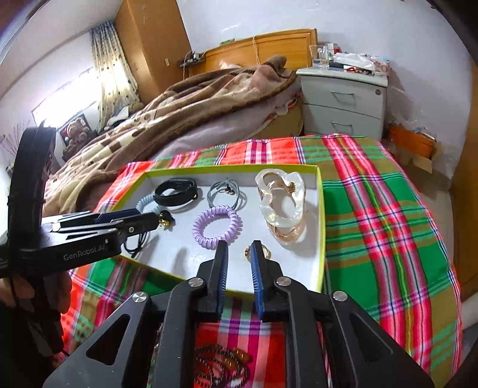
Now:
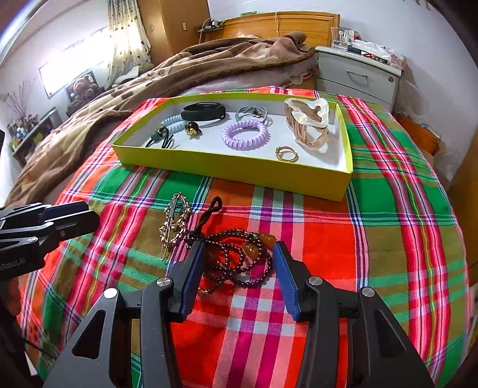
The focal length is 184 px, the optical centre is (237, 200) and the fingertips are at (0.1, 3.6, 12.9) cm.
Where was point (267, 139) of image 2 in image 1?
[238, 230]
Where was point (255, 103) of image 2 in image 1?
[228, 176]
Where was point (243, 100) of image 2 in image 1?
[215, 174]
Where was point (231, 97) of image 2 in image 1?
[203, 171]
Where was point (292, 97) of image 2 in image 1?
[266, 167]
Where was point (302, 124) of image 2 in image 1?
[269, 223]
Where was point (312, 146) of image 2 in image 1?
[285, 240]
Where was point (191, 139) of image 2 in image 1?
[164, 231]
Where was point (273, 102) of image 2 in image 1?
[246, 174]
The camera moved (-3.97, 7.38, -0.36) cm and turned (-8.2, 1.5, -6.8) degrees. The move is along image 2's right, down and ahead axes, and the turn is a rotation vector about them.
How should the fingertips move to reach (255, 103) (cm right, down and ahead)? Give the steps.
In image 1: (228, 176)
Lens distortion: too large to triangulate
Estimated depth ≈ 24.2 cm
Right of the camera ≈ 2.7 cm
Down from the camera ≈ -14.2 cm
Offset = (right, down, depth) - fingertips = (2.7, -14.2, 24.2) - (0.1, 3.6, 12.9) = (2.6, -17.8, 11.3) cm
Would closing now pinch that exact spot? no
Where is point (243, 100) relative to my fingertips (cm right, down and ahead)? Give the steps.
In image 1: (215, 174)
Lens distortion: too large to triangulate
Estimated depth ≈ 24.5 cm
Right of the camera ≈ 0.8 cm
Down from the camera ≈ -14.8 cm
Offset = (right, down, depth) - fingertips = (0.8, -14.8, 24.5) - (0.1, 3.6, 12.9) = (0.7, -18.4, 11.6) cm
Would closing now pinch that exact spot? no
